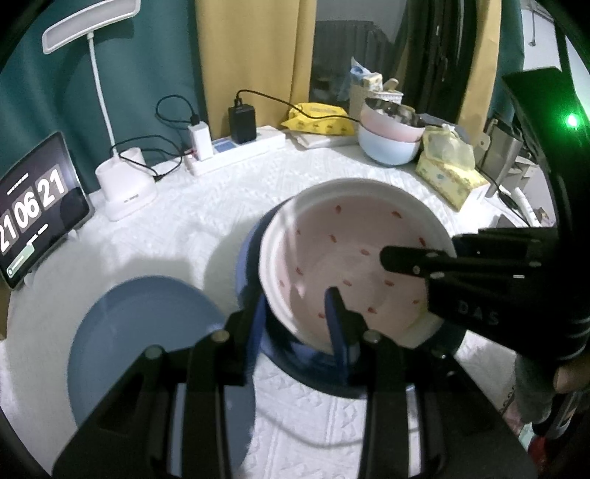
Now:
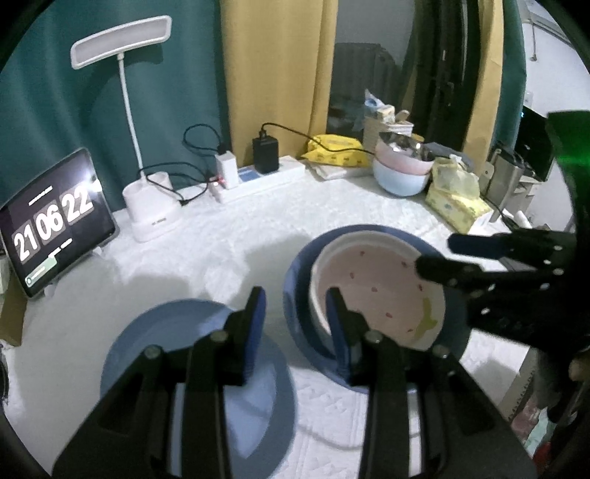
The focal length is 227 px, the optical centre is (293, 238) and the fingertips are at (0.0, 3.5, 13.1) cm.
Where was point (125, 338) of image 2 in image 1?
[89, 321]
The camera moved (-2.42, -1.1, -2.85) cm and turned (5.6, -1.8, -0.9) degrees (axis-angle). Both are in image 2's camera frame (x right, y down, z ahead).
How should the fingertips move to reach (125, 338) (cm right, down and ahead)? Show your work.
Match in image 1: (89, 321)
Lens distortion: too large to triangulate
Depth by eye ≈ 17.0 cm
Right of the camera ≈ -17.4 cm
Down from the camera ≈ 10.4 cm
Offset = (right, down, depth) − fingertips = (-17.4, 10.4, 17.0) − (0.0, 3.5, 13.1) = (-17.4, 6.9, 3.9) cm
Is that point where the fingertips would close? no
